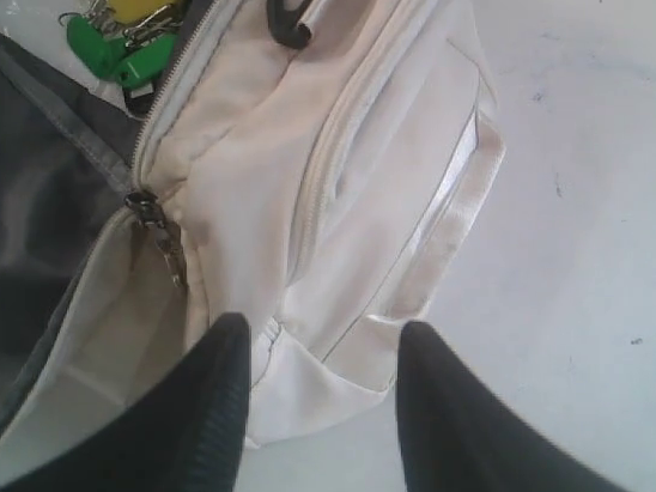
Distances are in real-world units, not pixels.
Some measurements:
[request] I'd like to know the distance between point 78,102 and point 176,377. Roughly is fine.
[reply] My estimate is 32 cm.
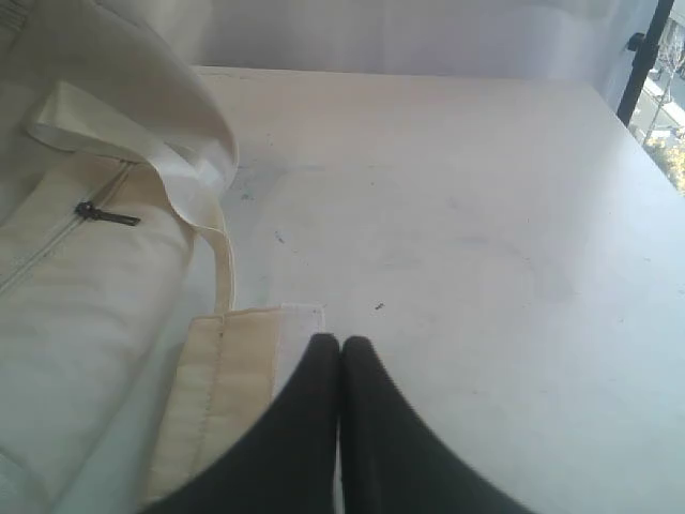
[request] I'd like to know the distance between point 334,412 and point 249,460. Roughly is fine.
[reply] My estimate is 2 cm.
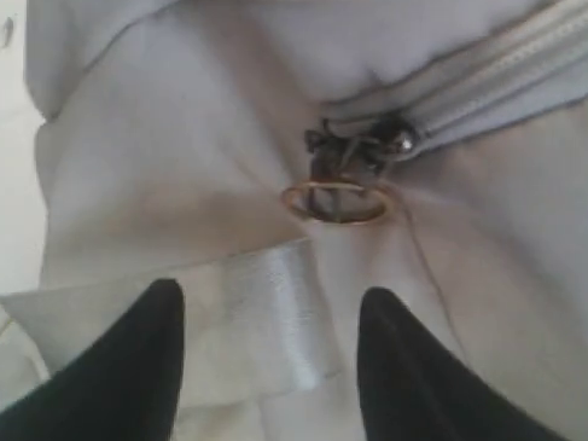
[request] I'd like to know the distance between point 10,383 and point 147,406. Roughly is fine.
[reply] My estimate is 21 cm.
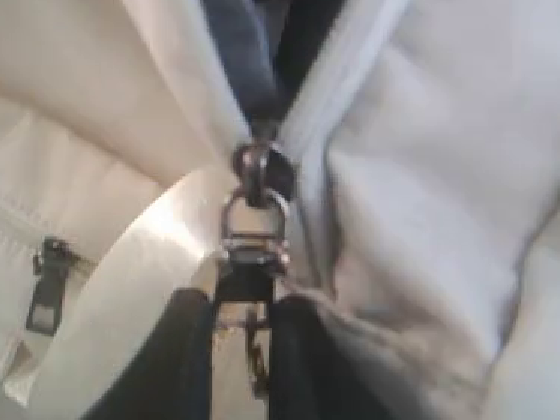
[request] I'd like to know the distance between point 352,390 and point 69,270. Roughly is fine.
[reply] My estimate is 16 cm.
